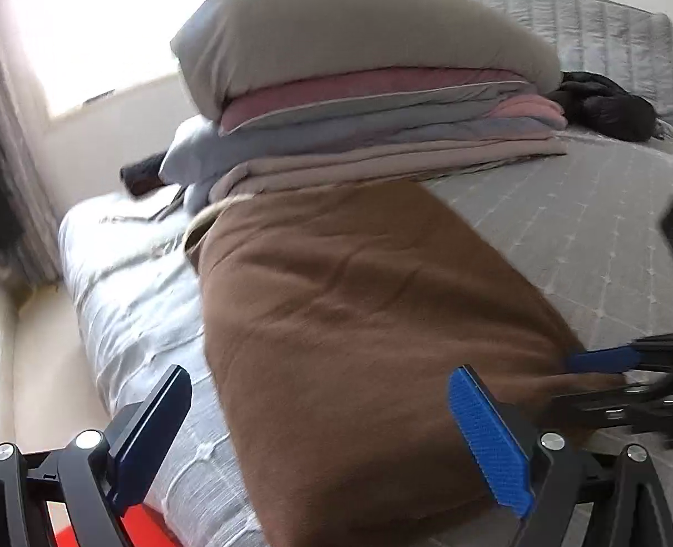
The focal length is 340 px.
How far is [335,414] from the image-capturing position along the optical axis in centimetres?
16.2

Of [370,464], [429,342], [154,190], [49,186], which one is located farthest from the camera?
[49,186]

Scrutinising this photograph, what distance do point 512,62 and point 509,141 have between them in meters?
0.188

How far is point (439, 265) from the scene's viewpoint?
254 mm

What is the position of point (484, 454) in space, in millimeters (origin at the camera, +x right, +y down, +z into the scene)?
(44, 52, 83)

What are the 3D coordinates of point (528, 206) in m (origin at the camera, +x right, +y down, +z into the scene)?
(0.320, -0.112, 0.501)

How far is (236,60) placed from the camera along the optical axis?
45.2cm

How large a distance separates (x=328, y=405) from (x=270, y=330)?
6.5cm

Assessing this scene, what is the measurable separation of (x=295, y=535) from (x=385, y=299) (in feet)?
0.520

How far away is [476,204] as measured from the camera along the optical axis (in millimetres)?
529

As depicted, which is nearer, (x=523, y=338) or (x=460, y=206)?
(x=523, y=338)

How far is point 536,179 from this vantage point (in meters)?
0.586

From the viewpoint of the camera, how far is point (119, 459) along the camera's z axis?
61 millimetres

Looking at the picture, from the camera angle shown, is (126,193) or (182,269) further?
(126,193)

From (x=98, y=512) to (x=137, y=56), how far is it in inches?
99.71

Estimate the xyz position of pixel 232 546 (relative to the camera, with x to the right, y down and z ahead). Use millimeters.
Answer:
(-67, 184, 169)

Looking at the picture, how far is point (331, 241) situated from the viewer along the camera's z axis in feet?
0.919

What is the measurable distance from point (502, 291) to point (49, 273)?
2.429 meters

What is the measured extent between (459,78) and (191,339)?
26.03 inches

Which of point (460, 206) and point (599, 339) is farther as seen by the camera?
point (460, 206)

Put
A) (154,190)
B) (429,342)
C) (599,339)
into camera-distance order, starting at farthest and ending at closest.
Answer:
(154,190) → (599,339) → (429,342)

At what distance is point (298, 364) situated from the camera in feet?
0.623

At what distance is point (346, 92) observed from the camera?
0.543 meters
